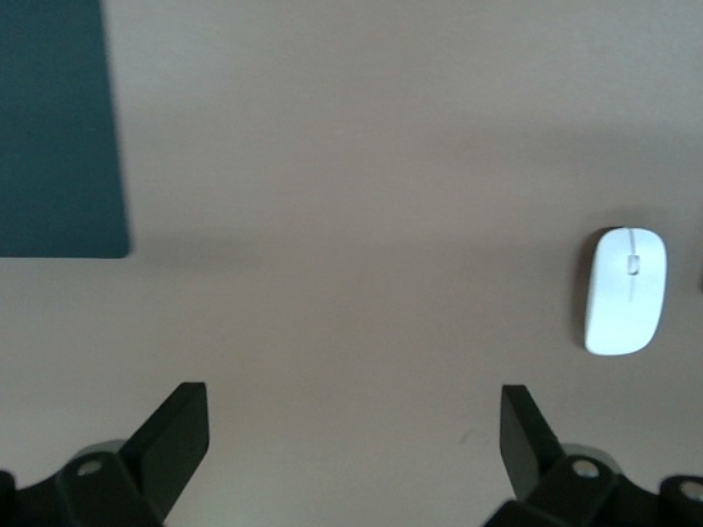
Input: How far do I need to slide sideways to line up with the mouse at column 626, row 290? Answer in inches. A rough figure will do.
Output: 8 inches right.
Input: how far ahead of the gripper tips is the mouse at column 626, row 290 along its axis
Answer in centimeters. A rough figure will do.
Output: Around 23 centimeters.
